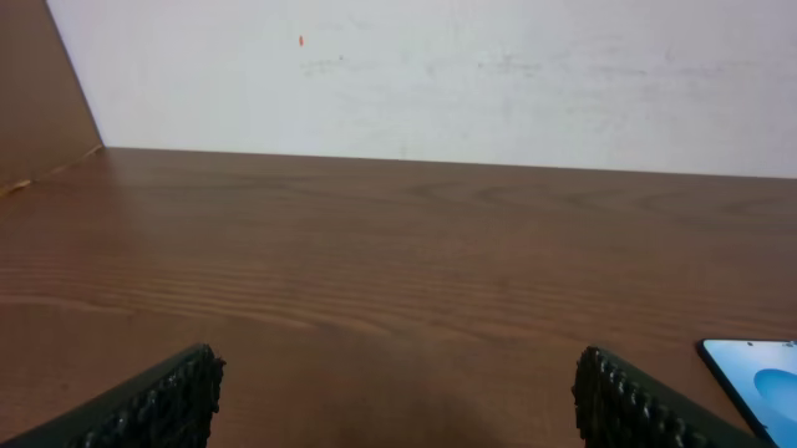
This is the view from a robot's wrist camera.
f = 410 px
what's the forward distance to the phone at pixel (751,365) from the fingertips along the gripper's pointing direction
Still 14.3 cm.

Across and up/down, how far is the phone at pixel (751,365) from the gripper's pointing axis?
Move 25.1 cm to the right and 14.5 cm down.

